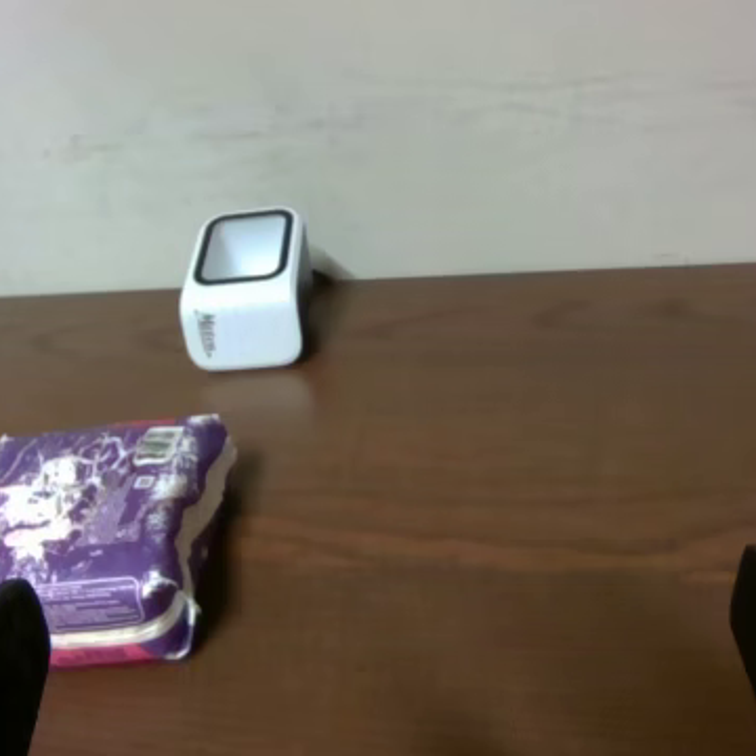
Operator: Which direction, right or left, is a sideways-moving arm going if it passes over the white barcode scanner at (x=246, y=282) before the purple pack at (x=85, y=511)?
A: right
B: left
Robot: B
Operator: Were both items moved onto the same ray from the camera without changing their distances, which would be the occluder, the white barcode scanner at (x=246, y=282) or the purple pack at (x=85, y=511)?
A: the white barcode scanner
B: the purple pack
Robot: B
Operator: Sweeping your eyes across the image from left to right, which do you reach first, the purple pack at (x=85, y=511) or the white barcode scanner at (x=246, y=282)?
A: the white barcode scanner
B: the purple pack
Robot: B
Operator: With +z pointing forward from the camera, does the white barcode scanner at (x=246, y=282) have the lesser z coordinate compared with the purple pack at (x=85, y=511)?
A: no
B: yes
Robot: A
